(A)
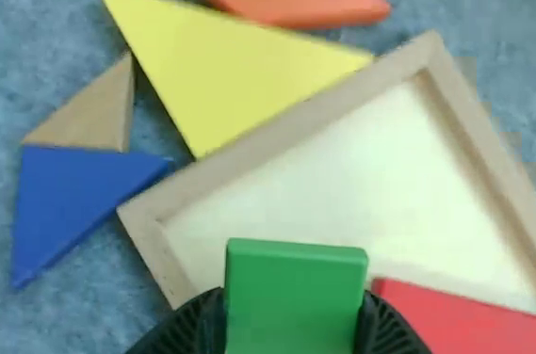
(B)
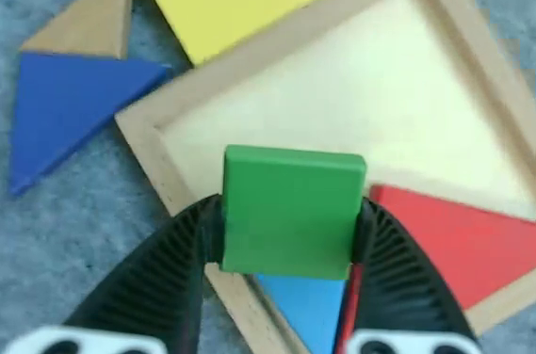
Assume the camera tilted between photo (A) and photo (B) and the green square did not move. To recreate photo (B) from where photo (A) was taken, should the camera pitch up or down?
down

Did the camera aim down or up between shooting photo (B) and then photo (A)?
up

